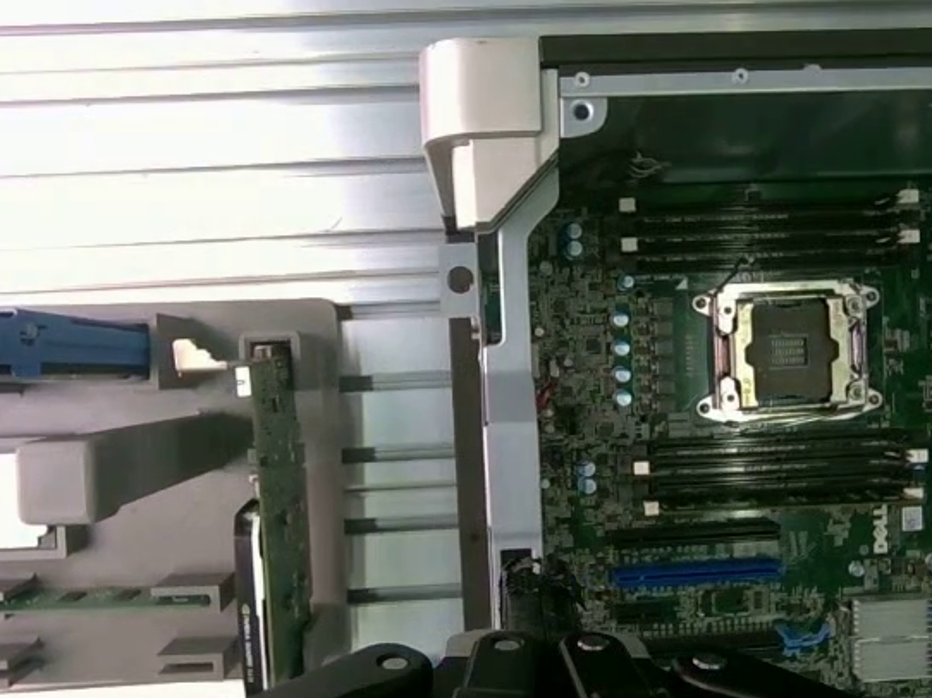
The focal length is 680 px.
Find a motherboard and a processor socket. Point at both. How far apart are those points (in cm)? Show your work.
Motherboard: pixel (788, 397), depth ≈ 36.1 cm
Processor socket: pixel (788, 337), depth ≈ 36.1 cm
Gap in the image plane ≈ 3.2 cm
Depth gap = 36.1 - 36.1 = 0.0 cm
Total distance = √(gap in the image plane² + depth gap²) = √(3.2² + 0.0²) = 3.2 cm
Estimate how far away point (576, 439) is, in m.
0.361
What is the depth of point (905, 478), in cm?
36.3
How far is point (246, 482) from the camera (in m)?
0.371
